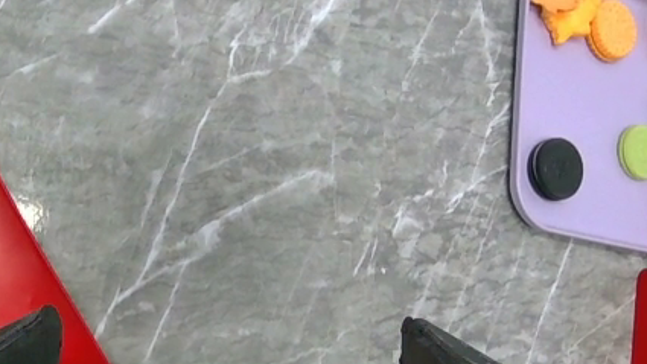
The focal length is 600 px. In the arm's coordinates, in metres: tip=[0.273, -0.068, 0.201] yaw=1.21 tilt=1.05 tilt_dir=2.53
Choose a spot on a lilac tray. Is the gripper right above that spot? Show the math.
Lilac tray: at (580, 99)
Going straight down, the gripper lands at: (106, 324)
Gap right in the picture ~ 0.357 m
Gap up in the picture ~ 0.179 m
Picture right, in the arm's axes = (cos(yaw), sin(yaw)) = (cos(1.21), sin(1.21)) = (0.353, 0.936)
Picture up, in the arm's axes = (-sin(yaw), cos(yaw)) = (-0.936, 0.353)
Move = gap right * picture right + gap up * picture up = 0.357 * (0.353, 0.936) + 0.179 * (-0.936, 0.353) = (-0.042, 0.397) m
Target = tip + move = (0.273, -0.068) + (-0.042, 0.397) = (0.231, 0.329) m
Length of the move = sqrt((-0.042)**2 + 0.397**2) = 0.399 m
Lined up (within 0.02 m)? 0.399 >= 0.02, so no
